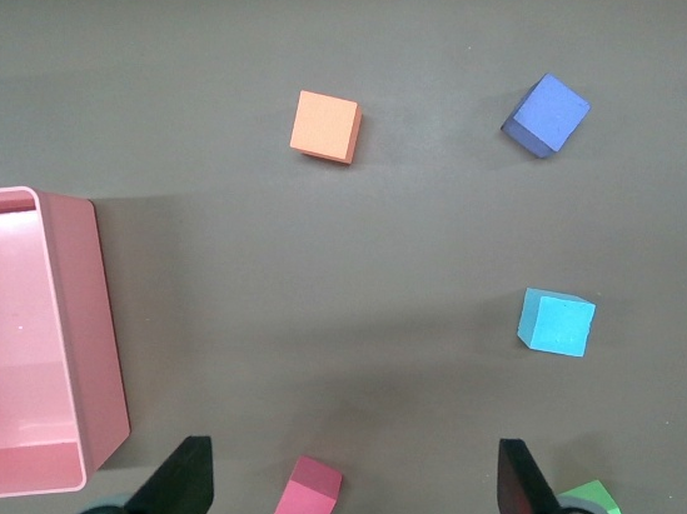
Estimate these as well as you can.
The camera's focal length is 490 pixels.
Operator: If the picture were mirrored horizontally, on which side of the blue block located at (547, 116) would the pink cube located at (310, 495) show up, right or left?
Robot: Right.
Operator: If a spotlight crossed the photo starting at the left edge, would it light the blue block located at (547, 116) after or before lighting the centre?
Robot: After.
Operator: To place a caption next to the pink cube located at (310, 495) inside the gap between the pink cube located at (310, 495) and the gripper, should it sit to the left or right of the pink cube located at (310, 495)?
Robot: Right.
